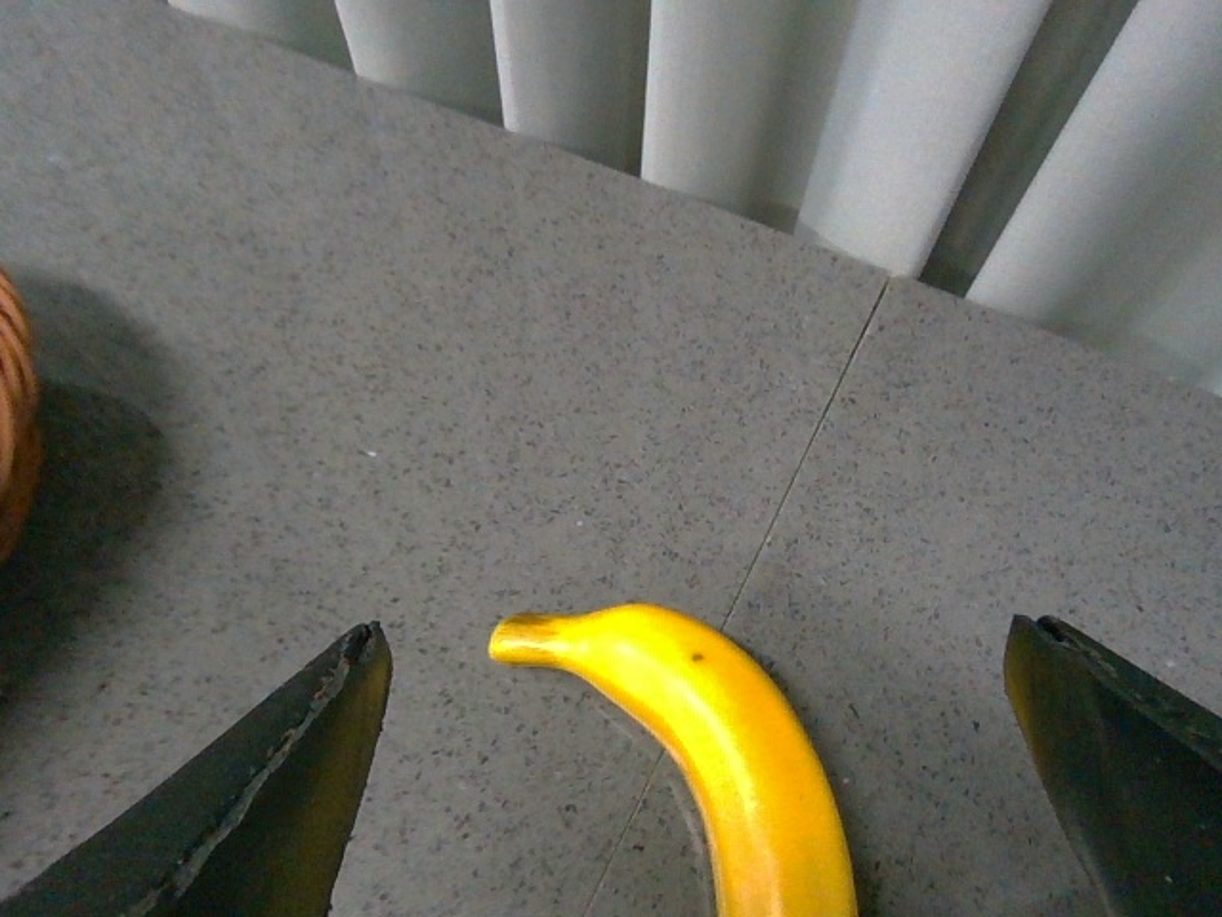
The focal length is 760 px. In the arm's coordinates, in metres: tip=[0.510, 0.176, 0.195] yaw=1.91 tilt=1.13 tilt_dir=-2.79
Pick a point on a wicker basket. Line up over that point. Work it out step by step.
Wicker basket: pixel (20, 386)
Spot straight below the gripper: (640, 839)
Error right in the picture ~ -0.203 m
Error up in the picture ~ 0.121 m
Picture right, in the arm's axes = (cos(yaw), sin(yaw)) = (cos(1.91), sin(1.91)) = (-0.333, 0.943)
Picture up, in the arm's axes = (-sin(yaw), cos(yaw)) = (-0.943, -0.333)
Move = error right * picture right + error up * picture up = -0.203 * (-0.333, 0.943) + 0.121 * (-0.943, -0.333) = (-0.047, -0.232) m
New position = tip + move = (0.510, 0.176) + (-0.047, -0.232) = (0.463, -0.056) m
Length of the move = sqrt((-0.047)**2 + (-0.232)**2) = 0.237 m
Lined up before the move (within 0.02 m)? 0.237 >= 0.02, so no
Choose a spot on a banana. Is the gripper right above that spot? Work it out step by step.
Banana: pixel (673, 669)
Spot straight below the gripper: (640, 839)
Error right in the picture ~ 0.009 m
Error up in the picture ~ 0.041 m
Picture right, in the arm's axes = (cos(yaw), sin(yaw)) = (cos(1.91), sin(1.91)) = (-0.333, 0.943)
Picture up, in the arm's axes = (-sin(yaw), cos(yaw)) = (-0.943, -0.333)
Move = error right * picture right + error up * picture up = 0.009 * (-0.333, 0.943) + 0.041 * (-0.943, -0.333) = (-0.042, -0.005) m
New position = tip + move = (0.510, 0.176) + (-0.042, -0.005) = (0.468, 0.171) m
Length of the move = sqrt((-0.042)**2 + (-0.005)**2) = 0.042 m
Lined up (within 0.02 m)? 0.042 >= 0.02, so no
